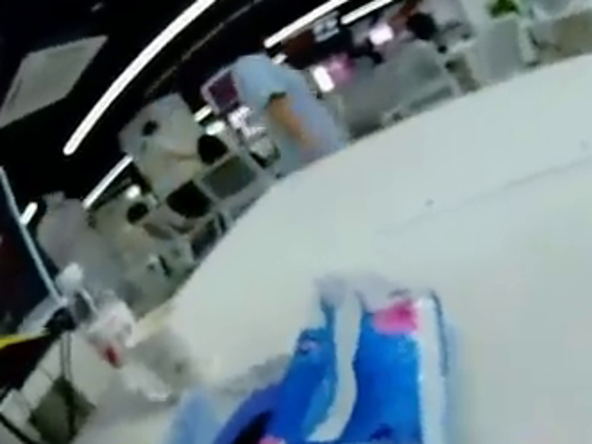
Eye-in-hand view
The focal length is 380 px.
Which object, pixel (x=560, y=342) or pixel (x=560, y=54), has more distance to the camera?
Pixel (x=560, y=54).
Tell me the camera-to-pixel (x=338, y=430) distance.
13 centimetres.
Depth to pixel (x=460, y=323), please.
23 centimetres.
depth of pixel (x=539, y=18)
228 centimetres.
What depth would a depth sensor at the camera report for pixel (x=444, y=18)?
474 centimetres.
